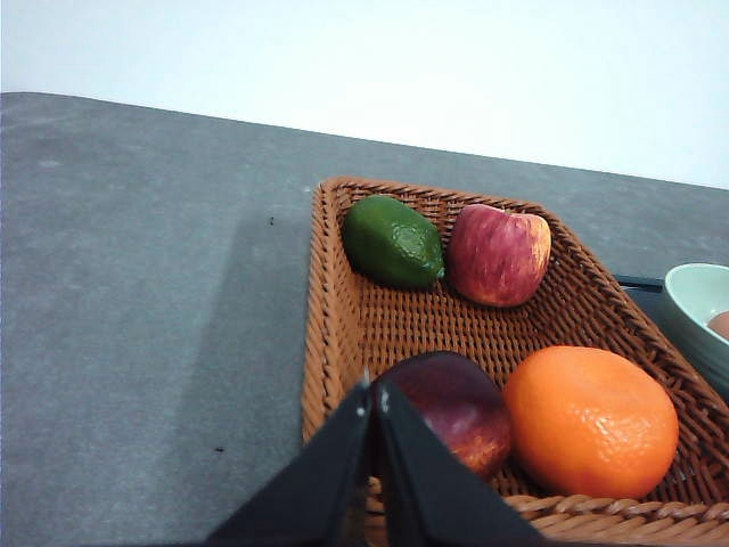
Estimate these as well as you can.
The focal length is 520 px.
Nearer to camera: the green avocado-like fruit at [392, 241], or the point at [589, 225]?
the green avocado-like fruit at [392, 241]

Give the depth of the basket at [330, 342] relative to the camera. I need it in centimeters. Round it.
23 centimeters

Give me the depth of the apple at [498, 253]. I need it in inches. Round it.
13 inches

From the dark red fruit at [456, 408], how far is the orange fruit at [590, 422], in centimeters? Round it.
6 centimeters

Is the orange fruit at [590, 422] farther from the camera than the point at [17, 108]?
no

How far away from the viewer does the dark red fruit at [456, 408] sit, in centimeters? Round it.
21 centimeters

